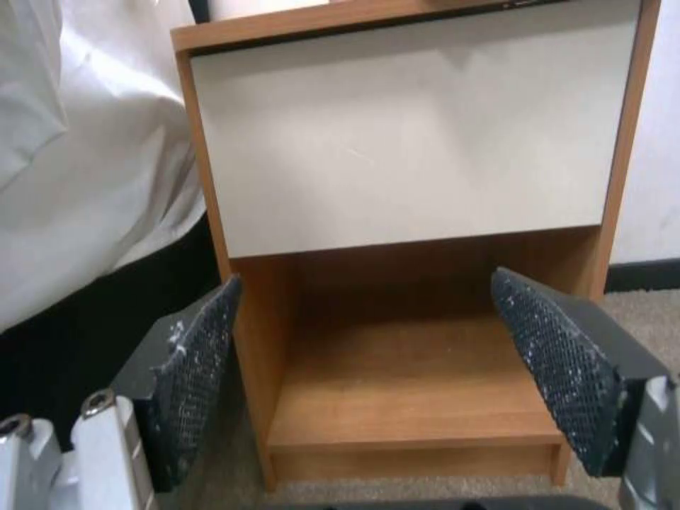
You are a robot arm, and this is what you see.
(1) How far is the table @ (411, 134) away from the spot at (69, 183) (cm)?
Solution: 28.2
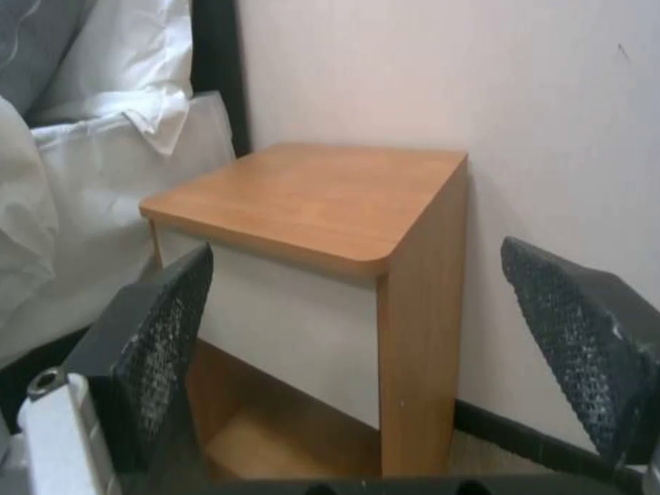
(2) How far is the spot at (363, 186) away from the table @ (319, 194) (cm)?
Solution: 6.0
